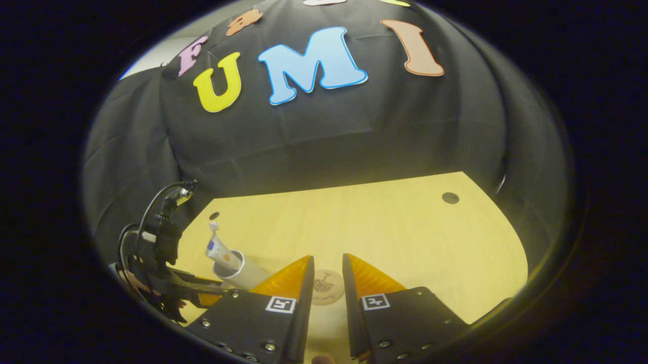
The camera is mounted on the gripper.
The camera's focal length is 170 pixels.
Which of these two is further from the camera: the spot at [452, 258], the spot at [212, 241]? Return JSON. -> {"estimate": "spot at [452, 258]"}
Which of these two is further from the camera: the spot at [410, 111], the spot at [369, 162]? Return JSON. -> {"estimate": "spot at [369, 162]"}
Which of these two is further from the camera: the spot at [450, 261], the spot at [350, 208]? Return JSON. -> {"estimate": "spot at [350, 208]"}
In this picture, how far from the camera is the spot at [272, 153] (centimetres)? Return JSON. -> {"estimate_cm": 63.5}
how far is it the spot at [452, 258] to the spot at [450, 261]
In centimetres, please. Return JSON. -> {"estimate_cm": 0.8}
